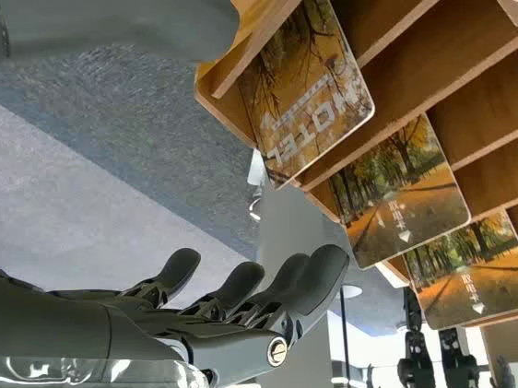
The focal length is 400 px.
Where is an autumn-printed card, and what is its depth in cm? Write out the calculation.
Location: (397, 193)
Edge pixels: (340, 216), (449, 166)
Span in the image = √((449 − 340)² + (216 − 166)²) = 120 px
Physical span ≈ 4.9 cm
Distance = focal length × physical span / span in the image = 400 × 4.9 / 120 = 16.3 cm
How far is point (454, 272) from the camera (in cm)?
17.4
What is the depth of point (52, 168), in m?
1.598
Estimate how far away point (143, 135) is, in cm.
146.2
